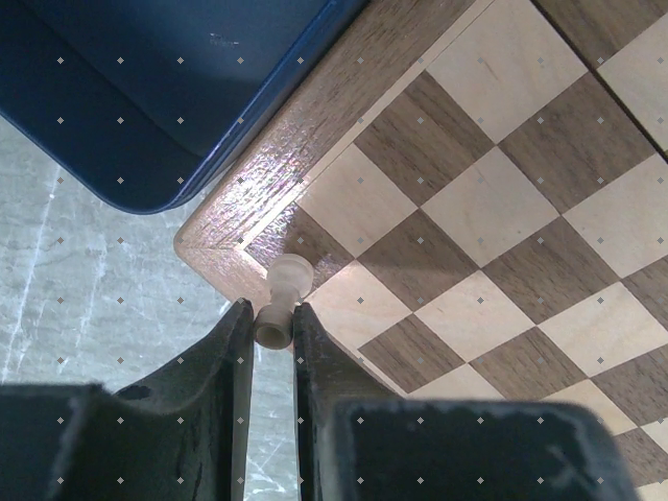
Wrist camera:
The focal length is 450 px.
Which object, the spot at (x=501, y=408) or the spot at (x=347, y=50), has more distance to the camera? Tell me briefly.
The spot at (x=347, y=50) sits farther back.

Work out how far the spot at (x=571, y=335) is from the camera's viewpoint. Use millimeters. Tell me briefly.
164 mm or so.

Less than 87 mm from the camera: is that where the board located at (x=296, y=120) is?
Nope

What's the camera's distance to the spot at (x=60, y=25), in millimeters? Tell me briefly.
162 mm from the camera.

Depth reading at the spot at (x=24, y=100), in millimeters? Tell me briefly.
Around 128 mm.

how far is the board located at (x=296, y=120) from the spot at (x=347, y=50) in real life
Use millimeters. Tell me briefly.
I'd say 26 mm.

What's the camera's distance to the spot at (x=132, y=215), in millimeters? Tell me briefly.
The camera is 203 mm from the spot at (x=132, y=215).

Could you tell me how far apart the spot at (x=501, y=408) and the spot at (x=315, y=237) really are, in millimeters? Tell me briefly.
The distance is about 130 mm.

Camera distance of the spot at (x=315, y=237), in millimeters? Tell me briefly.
Looks like 162 mm.

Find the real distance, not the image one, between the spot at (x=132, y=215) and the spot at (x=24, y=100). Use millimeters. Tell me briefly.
My estimate is 80 mm.

